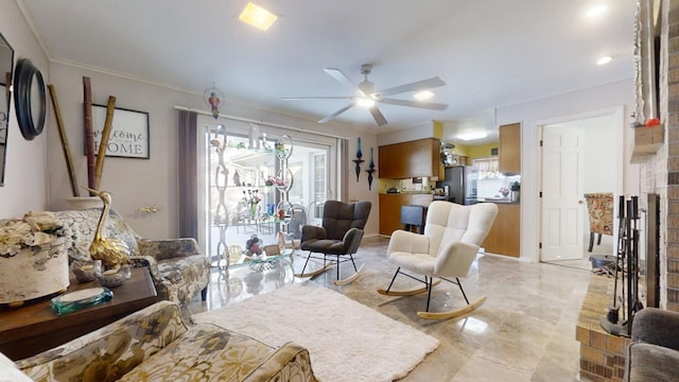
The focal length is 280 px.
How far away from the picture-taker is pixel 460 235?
2.63m

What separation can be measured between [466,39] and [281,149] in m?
2.38

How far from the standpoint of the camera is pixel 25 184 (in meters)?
2.09

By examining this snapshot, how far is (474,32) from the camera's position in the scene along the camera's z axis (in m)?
2.26

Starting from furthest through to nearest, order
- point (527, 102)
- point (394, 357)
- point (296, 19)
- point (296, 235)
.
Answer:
1. point (296, 235)
2. point (527, 102)
3. point (296, 19)
4. point (394, 357)

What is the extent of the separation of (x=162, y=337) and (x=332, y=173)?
4438 mm

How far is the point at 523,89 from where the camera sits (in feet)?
11.5

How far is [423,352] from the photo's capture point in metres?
1.77

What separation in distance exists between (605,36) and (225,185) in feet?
12.9

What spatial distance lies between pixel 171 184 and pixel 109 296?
8.49 feet

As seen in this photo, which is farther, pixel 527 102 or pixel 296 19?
pixel 527 102

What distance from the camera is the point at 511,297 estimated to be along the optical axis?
8.79 feet

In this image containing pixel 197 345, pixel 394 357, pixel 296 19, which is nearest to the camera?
pixel 197 345

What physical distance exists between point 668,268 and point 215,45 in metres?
3.29

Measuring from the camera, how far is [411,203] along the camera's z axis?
5.50 m

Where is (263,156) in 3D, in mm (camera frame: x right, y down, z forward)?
(-1091, -496, 3975)

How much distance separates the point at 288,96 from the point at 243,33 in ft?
4.88

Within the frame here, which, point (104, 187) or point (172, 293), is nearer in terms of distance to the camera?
point (172, 293)

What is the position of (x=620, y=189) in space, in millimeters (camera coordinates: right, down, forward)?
(3329, -19, 3277)

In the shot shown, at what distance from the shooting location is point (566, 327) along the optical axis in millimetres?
2100

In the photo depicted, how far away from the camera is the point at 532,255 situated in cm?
395

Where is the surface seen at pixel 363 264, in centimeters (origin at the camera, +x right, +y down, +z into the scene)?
(33, 100, 376)

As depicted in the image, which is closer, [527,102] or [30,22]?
[30,22]
